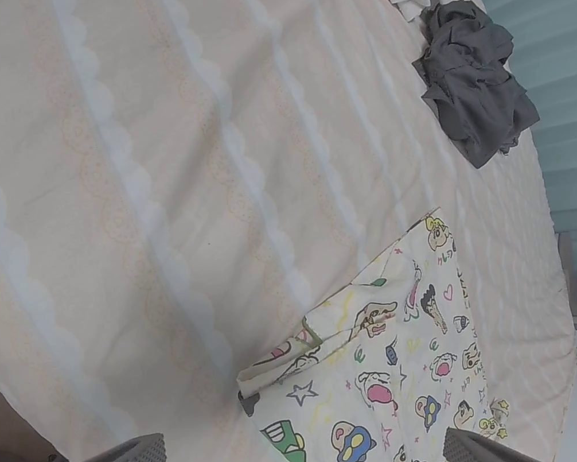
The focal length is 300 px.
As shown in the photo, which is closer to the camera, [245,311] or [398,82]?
[245,311]

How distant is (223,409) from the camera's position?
0.540ft

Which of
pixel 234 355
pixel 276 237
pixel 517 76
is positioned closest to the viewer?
pixel 234 355

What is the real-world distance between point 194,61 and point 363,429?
1.063 ft

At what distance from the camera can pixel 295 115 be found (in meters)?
0.244

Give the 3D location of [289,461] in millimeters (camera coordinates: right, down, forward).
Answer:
(-1, 168, 176)

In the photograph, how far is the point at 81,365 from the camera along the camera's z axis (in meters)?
0.129

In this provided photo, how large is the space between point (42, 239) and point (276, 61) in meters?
0.216

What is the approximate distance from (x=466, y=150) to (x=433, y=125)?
0.313 ft

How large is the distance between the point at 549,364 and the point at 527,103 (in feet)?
2.144

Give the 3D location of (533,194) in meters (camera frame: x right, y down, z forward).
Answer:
(0.766, -0.152, 0.776)

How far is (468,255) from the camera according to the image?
396mm

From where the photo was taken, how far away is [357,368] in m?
0.229

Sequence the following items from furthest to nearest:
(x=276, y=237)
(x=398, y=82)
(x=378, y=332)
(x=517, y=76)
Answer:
(x=517, y=76) > (x=398, y=82) > (x=378, y=332) > (x=276, y=237)

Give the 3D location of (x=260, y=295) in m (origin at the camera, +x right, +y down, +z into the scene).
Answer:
(-0.020, 0.043, 0.197)

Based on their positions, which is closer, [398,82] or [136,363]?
[136,363]

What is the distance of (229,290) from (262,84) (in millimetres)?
161

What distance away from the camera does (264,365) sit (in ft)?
0.574

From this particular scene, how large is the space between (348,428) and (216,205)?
0.681 feet

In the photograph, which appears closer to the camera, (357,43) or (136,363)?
(136,363)

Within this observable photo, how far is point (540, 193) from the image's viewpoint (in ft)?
2.843

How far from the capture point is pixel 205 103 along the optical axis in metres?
0.197

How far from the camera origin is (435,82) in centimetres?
39.0
